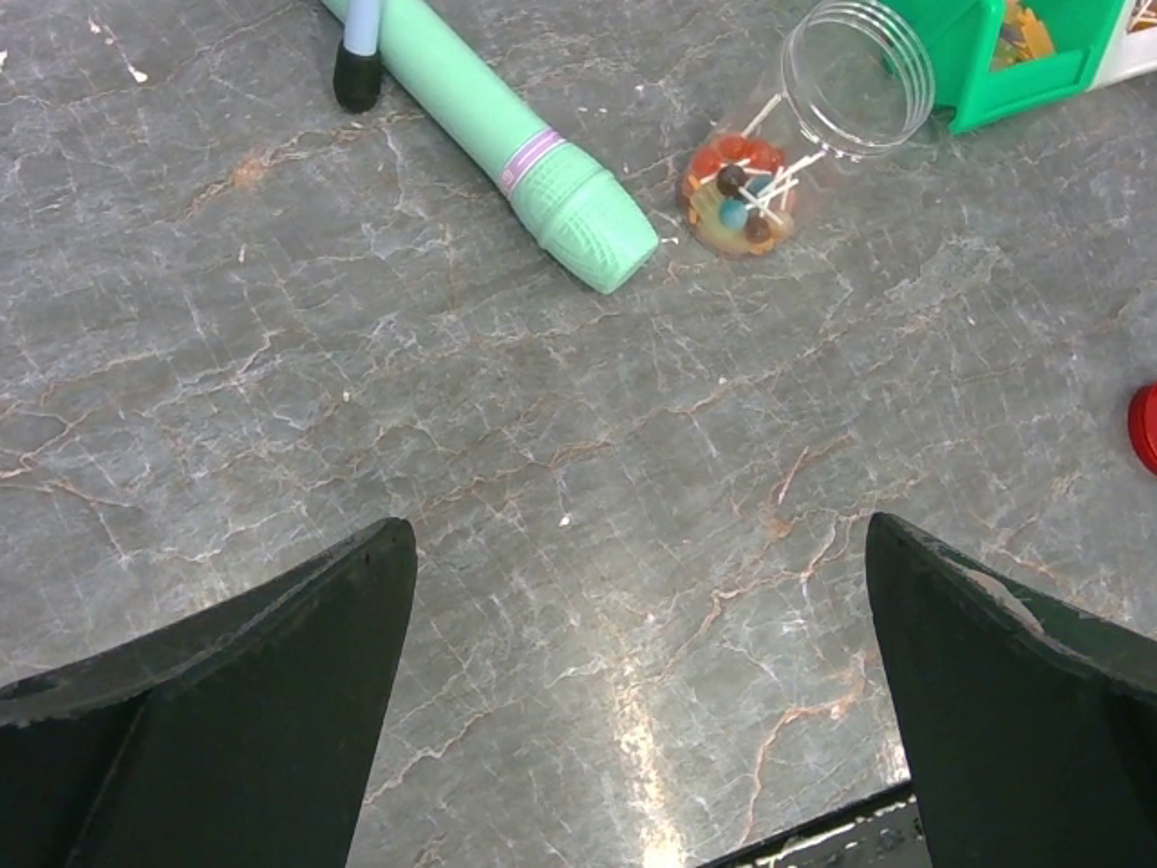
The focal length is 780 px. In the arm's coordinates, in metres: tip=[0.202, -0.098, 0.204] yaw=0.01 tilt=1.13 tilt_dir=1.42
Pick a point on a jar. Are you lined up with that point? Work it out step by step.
Jar: at (839, 103)
Where the gripper would land if it went straight down: (488, 578)
Gap right in the image ≈ 0.114 m
Gap up in the image ≈ 0.180 m
Image right, in the arm's axes = (cos(yaw), sin(yaw)) = (cos(0.01), sin(0.01)) = (1.000, 0.010)
Image up, in the arm's axes = (-sin(yaw), cos(yaw)) = (-0.010, 1.000)
Move = gap right · image right + gap up · image up = 0.114 · (1.000, 0.010) + 0.180 · (-0.010, 1.000) = (0.112, 0.181) m
New position = tip + move = (0.202, -0.098) + (0.112, 0.181) = (0.314, 0.083) m
Distance to move = √(0.112² + 0.181²) = 0.213 m
Lined up (within 0.02 m)? 0.213 ≥ 0.02, so no
